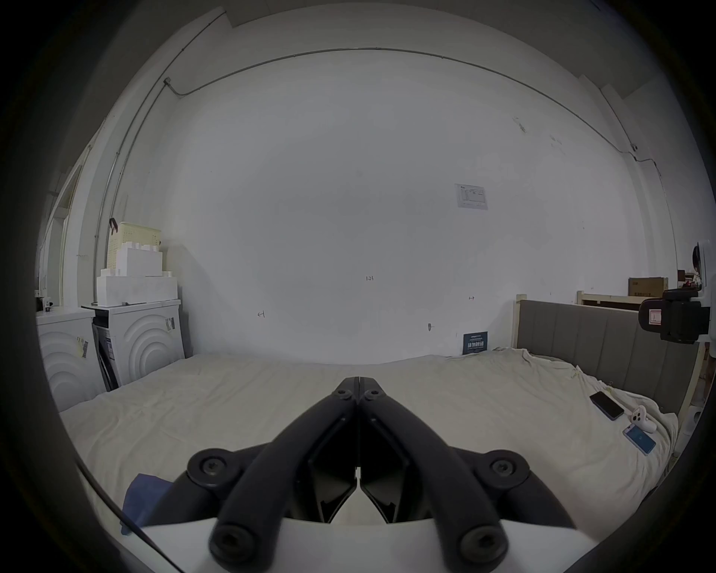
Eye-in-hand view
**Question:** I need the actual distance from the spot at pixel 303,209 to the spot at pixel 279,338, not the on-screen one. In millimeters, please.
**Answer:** 767 millimeters.

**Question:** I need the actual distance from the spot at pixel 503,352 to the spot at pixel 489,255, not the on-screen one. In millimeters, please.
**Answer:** 594 millimeters.

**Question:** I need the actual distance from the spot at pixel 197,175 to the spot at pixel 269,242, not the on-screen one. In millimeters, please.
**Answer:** 909 millimeters.

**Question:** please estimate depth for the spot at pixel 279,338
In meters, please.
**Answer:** 1.161 meters.

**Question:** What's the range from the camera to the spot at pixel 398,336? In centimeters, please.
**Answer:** 115.3 centimeters.

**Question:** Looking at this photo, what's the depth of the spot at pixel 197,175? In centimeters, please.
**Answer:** 115.2 centimeters.

